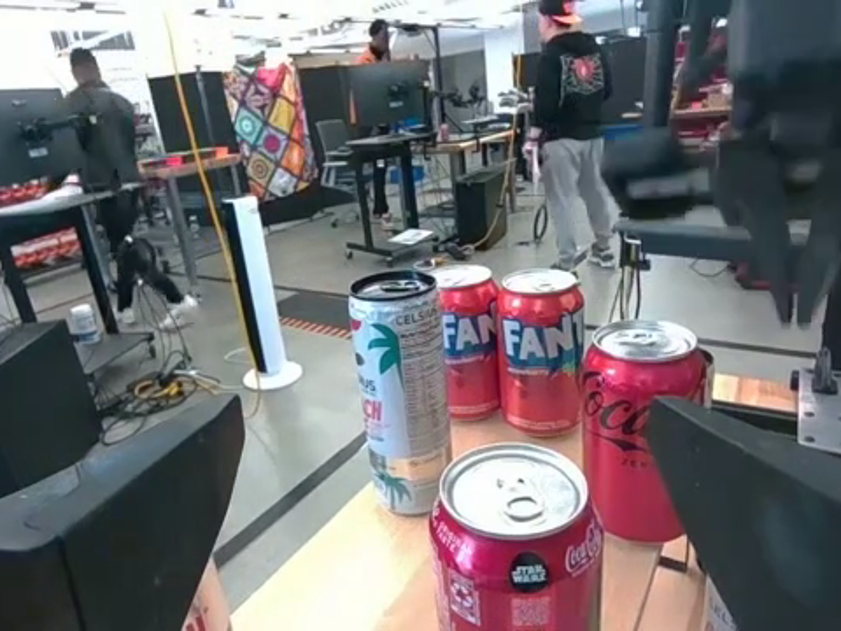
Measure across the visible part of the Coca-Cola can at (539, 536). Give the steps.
Real span ≈ 6.2 cm
Edge pixels: (431, 536), (603, 536)
Span in the image = 603 - 431 = 172 px
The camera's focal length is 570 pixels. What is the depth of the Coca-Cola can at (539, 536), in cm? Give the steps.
Depth = focal length * real span / span in the image = 570 * 6.2 / 172 = 20.5 cm
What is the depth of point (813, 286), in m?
0.249
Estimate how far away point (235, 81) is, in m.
5.351
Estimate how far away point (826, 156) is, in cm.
24.8
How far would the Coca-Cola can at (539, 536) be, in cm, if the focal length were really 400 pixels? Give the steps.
Depth = focal length * real span / span in the image = 400 * 6.2 / 172 = 14.4 cm
